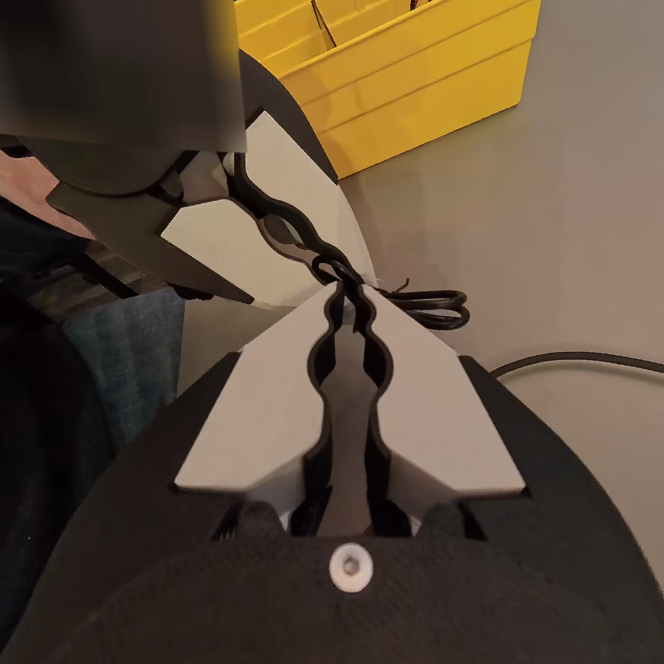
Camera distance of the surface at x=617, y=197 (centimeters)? 22.3 cm
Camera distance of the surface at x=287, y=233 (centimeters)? 18.1 cm
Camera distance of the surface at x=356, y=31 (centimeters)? 38.3 cm
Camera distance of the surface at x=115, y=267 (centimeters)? 169.3 cm
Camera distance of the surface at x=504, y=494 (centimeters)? 6.3 cm
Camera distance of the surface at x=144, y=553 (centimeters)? 5.7 cm
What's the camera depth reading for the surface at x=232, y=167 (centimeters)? 15.9 cm
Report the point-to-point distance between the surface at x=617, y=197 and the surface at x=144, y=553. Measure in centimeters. 29.9 cm
